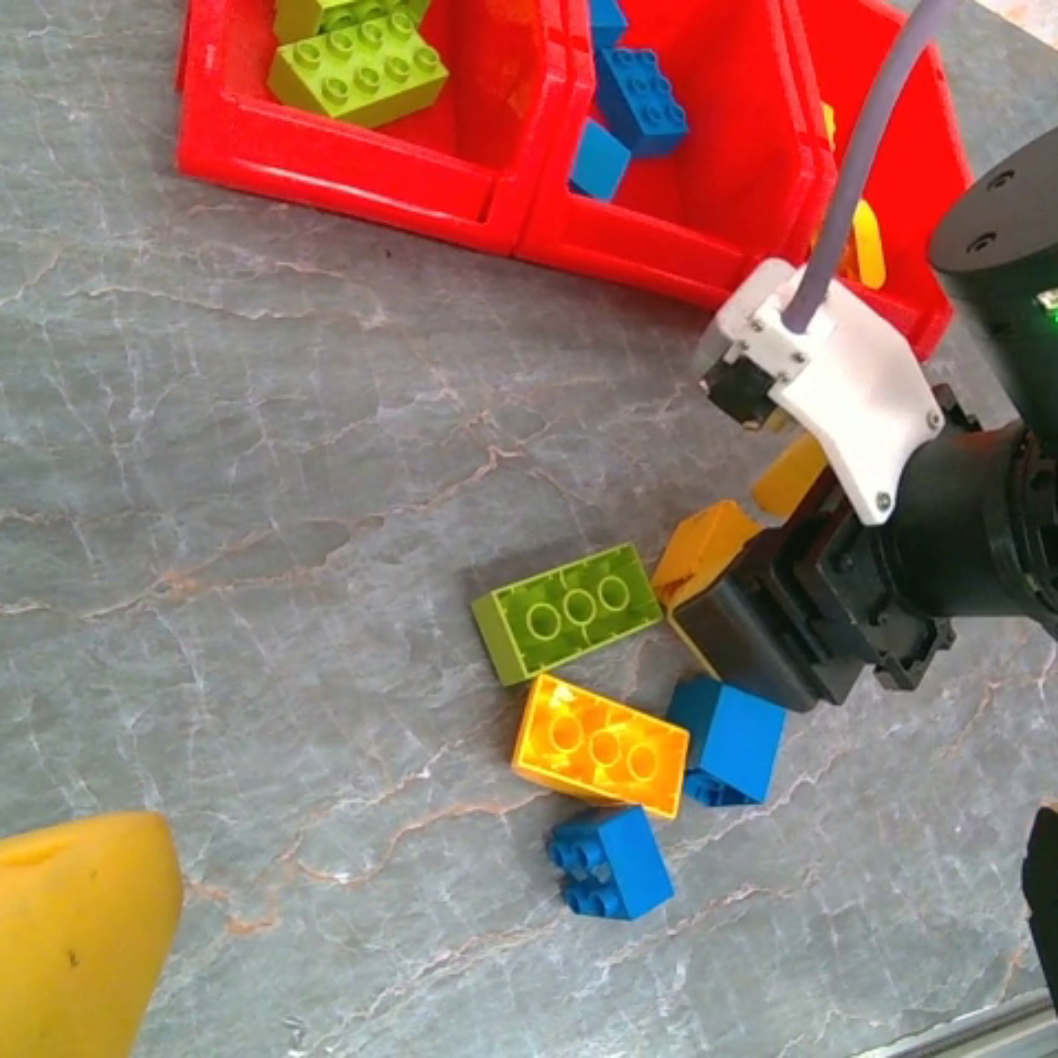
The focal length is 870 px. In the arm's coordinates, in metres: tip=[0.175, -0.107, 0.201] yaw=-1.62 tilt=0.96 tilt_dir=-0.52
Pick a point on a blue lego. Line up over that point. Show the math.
Blue lego: at (642, 111)
Where the gripper would land: (237, 857)
Error right in the picture: about 0.133 m
Error up in the picture: about 0.330 m
Picture right, in the arm's axes = (cos(yaw), sin(yaw)) = (cos(-1.62), sin(-1.62)) = (-0.049, -0.999)
Picture up, in the arm's axes = (-sin(yaw), cos(yaw)) = (0.999, -0.049)
Move = error right * picture right + error up * picture up = 0.133 * (-0.049, -0.999) + 0.330 * (0.999, -0.049) = (0.323, -0.149) m
New position = tip + move = (0.175, -0.107) + (0.323, -0.149) = (0.498, -0.256) m
Distance to move = sqrt(0.323^2 + (-0.149)^2) = 0.356 m
Lined up already (within 0.02 m)? 0.356 >= 0.02, so no
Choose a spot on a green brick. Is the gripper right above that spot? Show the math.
Green brick: at (547, 618)
Where the gripper would land: (237, 857)
Error right in the picture: about 0.090 m
Error up in the picture: about 0.080 m
Picture right, in the arm's axes = (cos(yaw), sin(yaw)) = (cos(-1.62), sin(-1.62)) = (-0.049, -0.999)
Picture up, in the arm's axes = (-sin(yaw), cos(yaw)) = (0.999, -0.049)
Move = error right * picture right + error up * picture up = 0.090 * (-0.049, -0.999) + 0.080 * (0.999, -0.049) = (0.076, -0.094) m
New position = tip + move = (0.175, -0.107) + (0.076, -0.094) = (0.251, -0.201) m
Distance to move = sqrt(0.076^2 + (-0.094)^2) = 0.121 m
Lined up (within 0.02 m)? 0.121 >= 0.02, so no
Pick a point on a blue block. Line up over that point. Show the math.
Blue block: at (735, 726)
Where the gripper would land: (237, 857)
Error right in the picture: about 0.162 m
Error up in the picture: about 0.045 m
Picture right, in the arm's axes = (cos(yaw), sin(yaw)) = (cos(-1.62), sin(-1.62)) = (-0.049, -0.999)
Picture up, in the arm's axes = (-sin(yaw), cos(yaw)) = (0.999, -0.049)
Move = error right * picture right + error up * picture up = 0.162 * (-0.049, -0.999) + 0.045 * (0.999, -0.049) = (0.037, -0.164) m
New position = tip + move = (0.175, -0.107) + (0.037, -0.164) = (0.212, -0.271) m
Distance to move = sqrt(0.037^2 + (-0.164)^2) = 0.168 m
Lined up already (within 0.02 m)? 0.168 >= 0.02, so no
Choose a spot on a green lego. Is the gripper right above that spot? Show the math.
Green lego: at (366, 76)
Where the gripper would land: (237, 857)
Error right in the picture: about 0.005 m
Error up in the picture: about 0.282 m
Picture right, in the arm's axes = (cos(yaw), sin(yaw)) = (cos(-1.62), sin(-1.62)) = (-0.049, -0.999)
Picture up, in the arm's axes = (-sin(yaw), cos(yaw)) = (0.999, -0.049)
Move = error right * picture right + error up * picture up = 0.005 * (-0.049, -0.999) + 0.282 * (0.999, -0.049) = (0.281, -0.019) m
New position = tip + move = (0.175, -0.107) + (0.281, -0.019) = (0.456, -0.126) m
Distance to move = sqrt(0.281^2 + (-0.019)^2) = 0.282 m
Lined up (within 0.02 m)? 0.282 >= 0.02, so no
